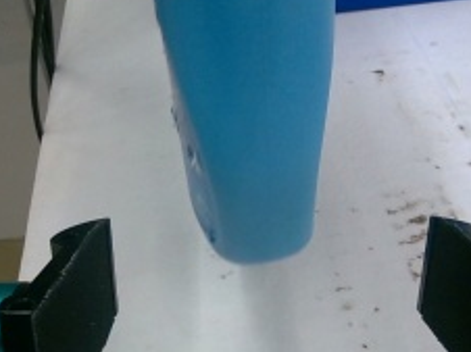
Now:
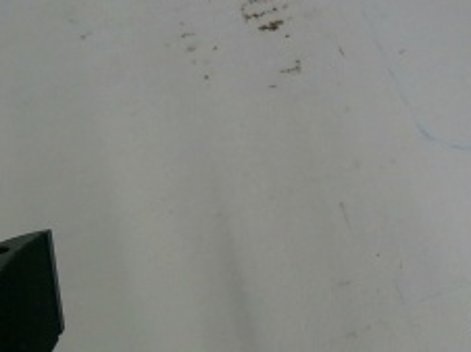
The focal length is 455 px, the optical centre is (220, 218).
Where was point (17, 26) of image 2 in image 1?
[159, 255]
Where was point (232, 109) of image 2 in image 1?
out of view
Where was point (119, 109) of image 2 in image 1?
out of view
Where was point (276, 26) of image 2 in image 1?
hidden
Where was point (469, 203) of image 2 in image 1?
out of view
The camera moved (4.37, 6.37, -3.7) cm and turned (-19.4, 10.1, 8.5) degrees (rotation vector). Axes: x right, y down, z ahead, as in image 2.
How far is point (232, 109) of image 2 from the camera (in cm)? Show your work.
Same point in image 1: out of view, so can't triangulate
Depth by eye ≈ 26.9 cm
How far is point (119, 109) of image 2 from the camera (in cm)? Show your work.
Same point in image 1: out of view, so can't triangulate
Depth by eye ≈ 26.9 cm
